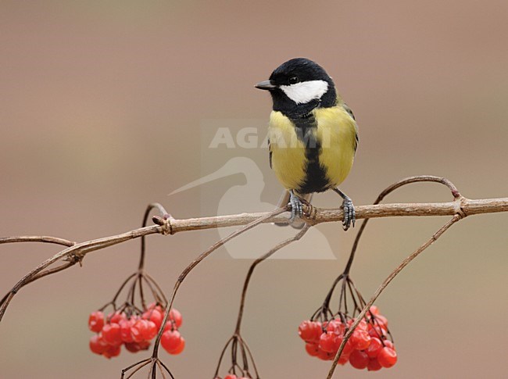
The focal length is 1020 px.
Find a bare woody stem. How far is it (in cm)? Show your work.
Location: (200, 259)
Edges: (152, 355), (280, 208)
Apparent span = √((280 − 152)² + (355 − 208)²) = 195 px
Physical span ≈ 9.8 cm
Depth = focal length × physical span ÷ apparent span = 1020 × 9.8 ÷ 195 = 51.3 cm
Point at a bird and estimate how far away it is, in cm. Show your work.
Location: (309, 136)
Edges: (297, 58), (345, 230)
Apparent span = √((345 − 297)² + (230 − 58)²) = 179 px
Physical span ≈ 11.1 cm
Depth = focal length × physical span ÷ apparent span = 1020 × 11.1 ÷ 179 = 63.3 cm
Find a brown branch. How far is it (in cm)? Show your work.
Location: (361, 213)
Edges: (171, 225), (506, 204)
Apparent span = √((506 − 171)² + (225 − 204)²) = 336 px
Physical span ≈ 17.5 cm
Depth = focal length × physical span ÷ apparent span = 1020 × 17.5 ÷ 336 = 53.1 cm
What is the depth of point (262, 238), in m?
0.921
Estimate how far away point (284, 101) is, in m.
0.625
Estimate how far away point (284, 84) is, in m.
0.615
